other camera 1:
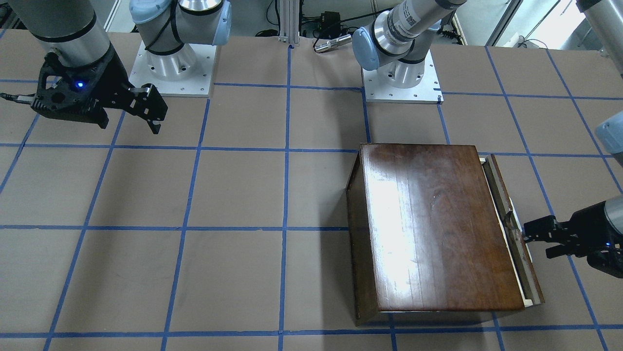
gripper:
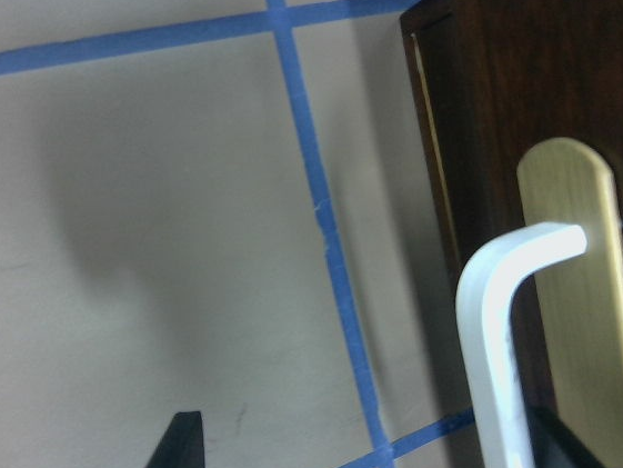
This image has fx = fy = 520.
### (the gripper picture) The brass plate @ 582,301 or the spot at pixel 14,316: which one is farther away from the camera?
the spot at pixel 14,316

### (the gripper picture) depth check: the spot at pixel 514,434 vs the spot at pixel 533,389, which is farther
the spot at pixel 533,389

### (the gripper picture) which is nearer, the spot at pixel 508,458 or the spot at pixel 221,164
the spot at pixel 508,458

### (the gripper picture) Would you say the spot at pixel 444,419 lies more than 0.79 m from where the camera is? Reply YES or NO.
NO

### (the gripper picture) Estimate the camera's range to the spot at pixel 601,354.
0.160 m

